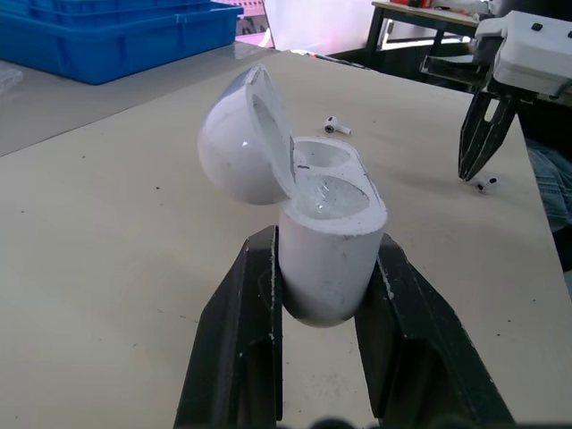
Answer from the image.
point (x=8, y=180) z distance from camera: 22.9 cm
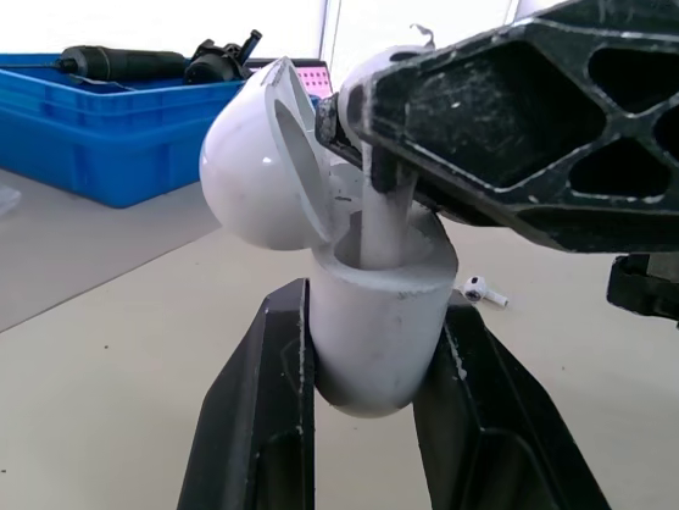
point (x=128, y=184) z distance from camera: 35.8 cm
